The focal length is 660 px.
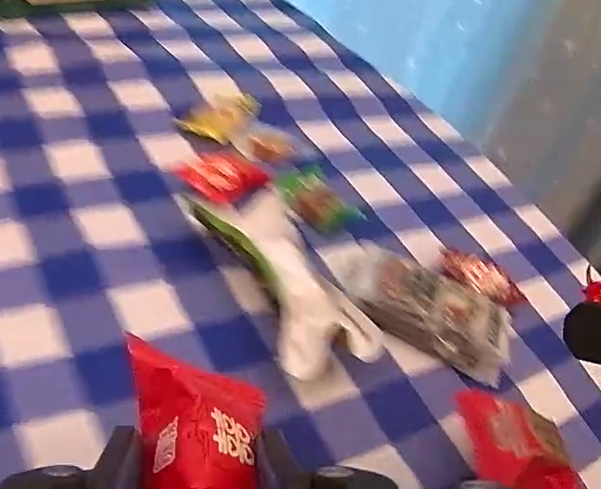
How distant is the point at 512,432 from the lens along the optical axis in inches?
9.72

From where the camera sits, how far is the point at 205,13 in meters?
0.53

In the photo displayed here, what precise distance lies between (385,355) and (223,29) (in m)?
0.32

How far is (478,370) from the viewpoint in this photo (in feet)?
1.01

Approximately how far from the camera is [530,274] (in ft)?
1.28

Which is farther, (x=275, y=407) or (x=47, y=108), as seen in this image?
(x=47, y=108)

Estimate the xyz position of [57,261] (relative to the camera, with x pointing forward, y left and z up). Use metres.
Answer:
(0.285, 0.110, -0.007)

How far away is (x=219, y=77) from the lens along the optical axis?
44.3cm

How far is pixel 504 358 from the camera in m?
0.30

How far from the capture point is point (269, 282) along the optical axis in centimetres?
29.5

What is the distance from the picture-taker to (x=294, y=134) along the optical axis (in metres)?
0.42

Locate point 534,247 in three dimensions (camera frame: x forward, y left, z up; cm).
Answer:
(41.4, -15.4, -0.1)

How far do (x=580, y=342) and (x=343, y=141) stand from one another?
262 mm

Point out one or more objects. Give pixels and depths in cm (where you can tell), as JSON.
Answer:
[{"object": "white-green packet", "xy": [289, 272], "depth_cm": 29.2}, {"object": "red snack packet", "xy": [202, 446], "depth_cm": 14.0}, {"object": "clear dark packet", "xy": [432, 304]}]

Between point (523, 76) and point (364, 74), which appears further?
point (523, 76)

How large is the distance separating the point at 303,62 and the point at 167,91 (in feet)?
0.42

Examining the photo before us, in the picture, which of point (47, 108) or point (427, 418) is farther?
point (47, 108)

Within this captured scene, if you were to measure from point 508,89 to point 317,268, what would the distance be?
38.38 inches
